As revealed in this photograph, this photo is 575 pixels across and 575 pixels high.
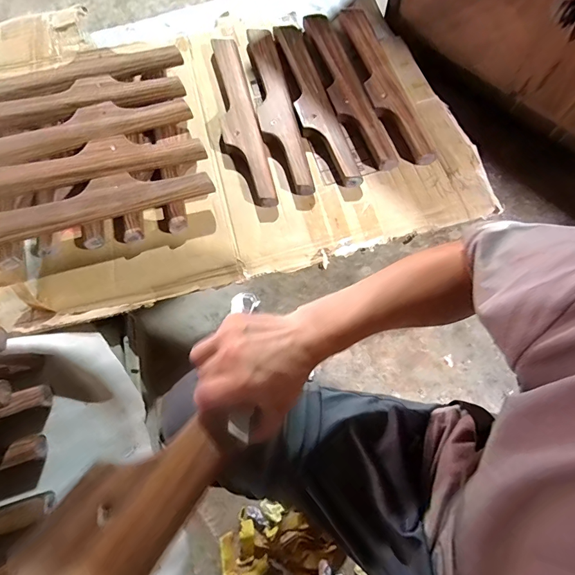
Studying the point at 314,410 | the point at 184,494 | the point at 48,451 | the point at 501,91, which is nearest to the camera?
the point at 184,494

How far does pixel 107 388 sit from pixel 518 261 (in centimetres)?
71.8

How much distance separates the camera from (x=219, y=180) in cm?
93.9

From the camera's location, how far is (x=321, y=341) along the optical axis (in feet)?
1.197

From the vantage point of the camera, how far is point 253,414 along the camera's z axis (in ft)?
1.129

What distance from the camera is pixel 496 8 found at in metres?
1.002

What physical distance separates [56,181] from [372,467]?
2.892 ft

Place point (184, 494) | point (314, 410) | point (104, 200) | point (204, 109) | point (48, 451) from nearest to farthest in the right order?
point (184, 494)
point (314, 410)
point (48, 451)
point (104, 200)
point (204, 109)

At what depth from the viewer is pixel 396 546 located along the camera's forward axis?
1.439 feet

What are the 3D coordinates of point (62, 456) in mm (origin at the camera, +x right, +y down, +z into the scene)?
(-429, 322, 719)

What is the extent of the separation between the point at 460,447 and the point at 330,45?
1087 millimetres

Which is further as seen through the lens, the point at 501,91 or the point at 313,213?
the point at 501,91

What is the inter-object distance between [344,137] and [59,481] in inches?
38.18

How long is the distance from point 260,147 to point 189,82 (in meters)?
0.355

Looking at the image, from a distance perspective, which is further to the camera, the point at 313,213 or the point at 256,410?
the point at 313,213

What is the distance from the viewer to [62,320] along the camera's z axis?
780 mm

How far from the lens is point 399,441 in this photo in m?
0.466

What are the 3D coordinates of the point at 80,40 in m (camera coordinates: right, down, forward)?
(-0.649, -0.774, 1.164)

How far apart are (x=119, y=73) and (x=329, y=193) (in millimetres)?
664

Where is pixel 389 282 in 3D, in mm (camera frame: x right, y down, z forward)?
(103, -5, 384)

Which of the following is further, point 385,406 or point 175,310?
point 175,310

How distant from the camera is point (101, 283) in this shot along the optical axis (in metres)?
0.835

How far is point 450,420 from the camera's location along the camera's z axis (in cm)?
49.3
